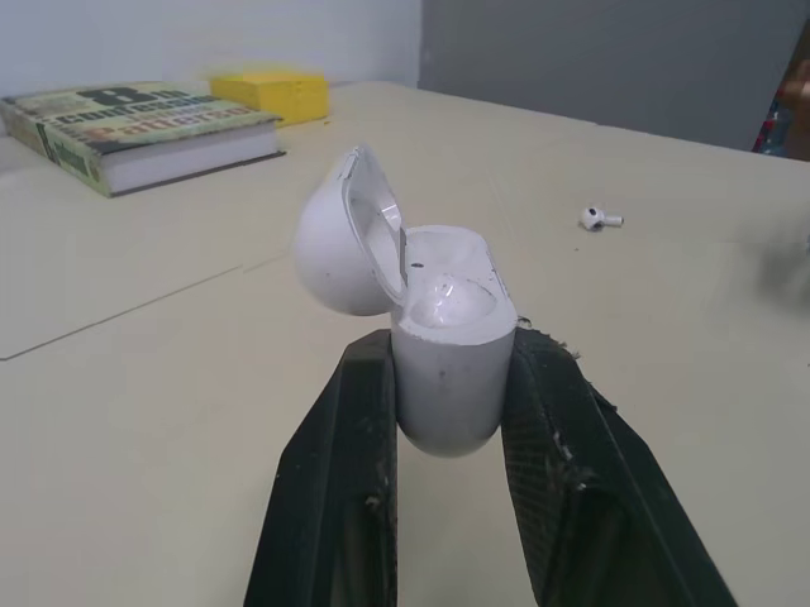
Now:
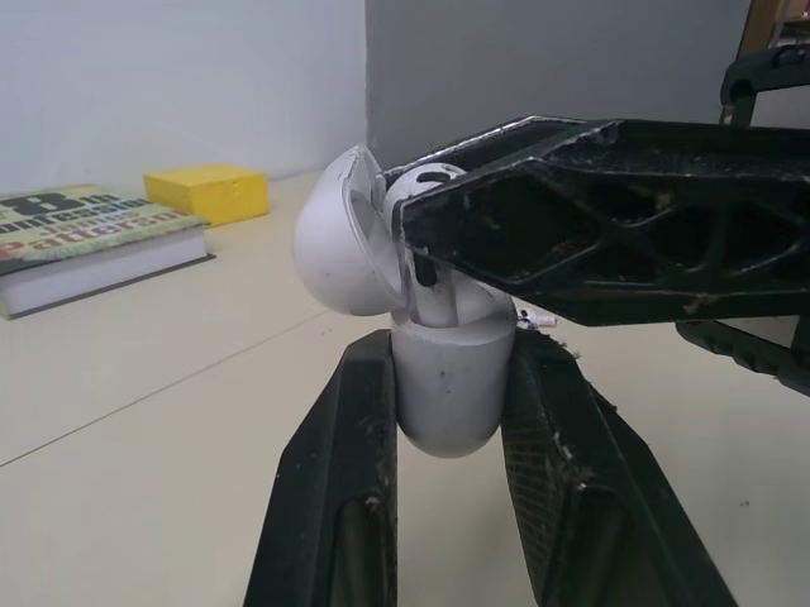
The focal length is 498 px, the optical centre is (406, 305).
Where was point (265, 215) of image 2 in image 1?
[327, 119]
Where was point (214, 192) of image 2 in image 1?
[280, 92]
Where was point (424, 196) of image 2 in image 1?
moved
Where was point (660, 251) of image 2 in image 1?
moved
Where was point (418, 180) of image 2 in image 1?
moved
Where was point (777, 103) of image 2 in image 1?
out of view
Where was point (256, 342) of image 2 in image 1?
hidden
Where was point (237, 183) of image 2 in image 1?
[301, 85]
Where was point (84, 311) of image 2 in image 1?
[173, 194]
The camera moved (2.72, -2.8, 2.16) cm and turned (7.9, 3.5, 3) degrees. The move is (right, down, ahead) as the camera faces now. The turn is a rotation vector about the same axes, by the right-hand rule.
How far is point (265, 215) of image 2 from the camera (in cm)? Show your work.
Same point in image 1: (327, 119)
Lens distortion: small
Without the rotation = (327, 119) rotated by (-7.9, -3.5, -3) degrees = (292, 197)
Parallax in x = 292 - 265 = 27 px
Pixels from centre = 292 - 406 = -114 px
Depth = (focal length * move right - pixels from centre * move ahead) / parallax = (498 * 2.72 - (-114) * 2.16) / 27 = (1354.56 - (-246.24)) / 27 = 1600.8 / 27 = 59.3 cm
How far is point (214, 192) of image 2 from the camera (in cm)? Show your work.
Same point in image 1: (280, 92)
Lens distortion: small
Without the rotation = (280, 92) rotated by (-7.9, -3.5, -3) degrees = (245, 174)
Parallax in x = 245 - 214 = 31 px
Pixels from centre = 245 - 406 = -161 px
Depth = (focal length * move right - pixels from centre * move ahead) / parallax = (498 * 2.72 - (-161) * 2.16) / 31 = (1354.56 - (-347.76)) / 31 = 1702.32 / 31 = 54.9 cm
